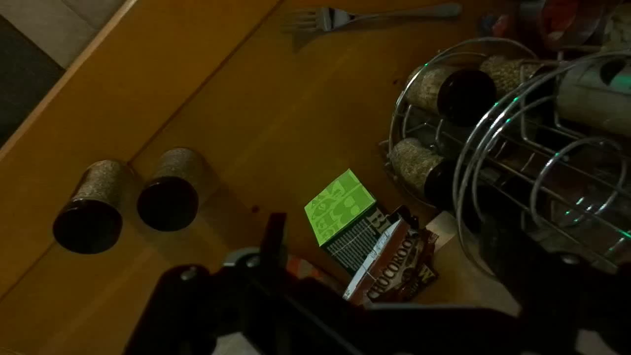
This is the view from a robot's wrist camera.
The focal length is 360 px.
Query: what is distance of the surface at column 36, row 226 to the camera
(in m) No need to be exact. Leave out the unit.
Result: 0.35
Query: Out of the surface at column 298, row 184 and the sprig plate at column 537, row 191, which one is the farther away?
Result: not in frame
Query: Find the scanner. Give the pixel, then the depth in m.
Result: no scanner in view
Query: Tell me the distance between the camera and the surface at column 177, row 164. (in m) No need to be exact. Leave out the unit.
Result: 0.31
